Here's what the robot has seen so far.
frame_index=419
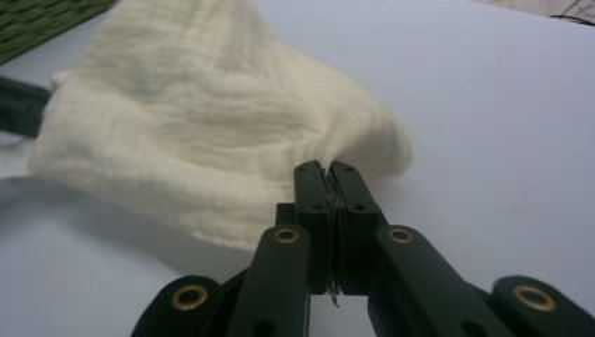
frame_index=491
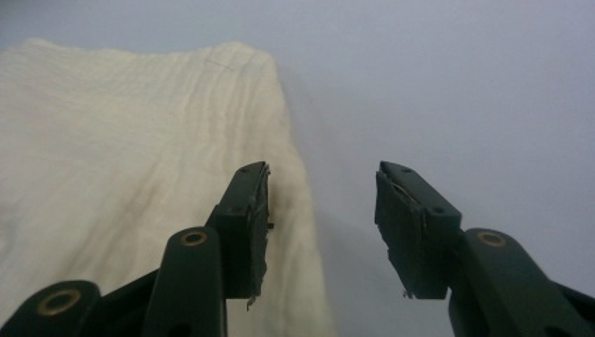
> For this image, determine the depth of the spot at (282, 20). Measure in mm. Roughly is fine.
The distance from the camera to the spot at (282, 20) is 213 mm.
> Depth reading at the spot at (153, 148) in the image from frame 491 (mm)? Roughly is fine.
From the lens, the spot at (153, 148) in the image from frame 491 is about 171 mm away.
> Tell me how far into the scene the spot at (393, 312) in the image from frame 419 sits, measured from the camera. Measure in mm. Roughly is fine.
In camera coordinates, the spot at (393, 312) in the image from frame 419 has a depth of 61 mm.
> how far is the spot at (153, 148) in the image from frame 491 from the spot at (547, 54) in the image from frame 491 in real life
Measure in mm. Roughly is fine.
The vector from the spot at (547, 54) in the image from frame 491 to the spot at (153, 148) in the image from frame 491 has a length of 241 mm.
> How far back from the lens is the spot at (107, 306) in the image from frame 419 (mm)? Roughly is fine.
The distance between the lens and the spot at (107, 306) in the image from frame 419 is 154 mm.
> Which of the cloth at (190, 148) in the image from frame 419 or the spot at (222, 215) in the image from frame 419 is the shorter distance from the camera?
In the comparison between the cloth at (190, 148) in the image from frame 419 and the spot at (222, 215) in the image from frame 419, the closer to the camera is the spot at (222, 215) in the image from frame 419.
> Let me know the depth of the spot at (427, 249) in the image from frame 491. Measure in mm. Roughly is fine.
The distance from the camera to the spot at (427, 249) in the image from frame 491 comes out to 70 mm.
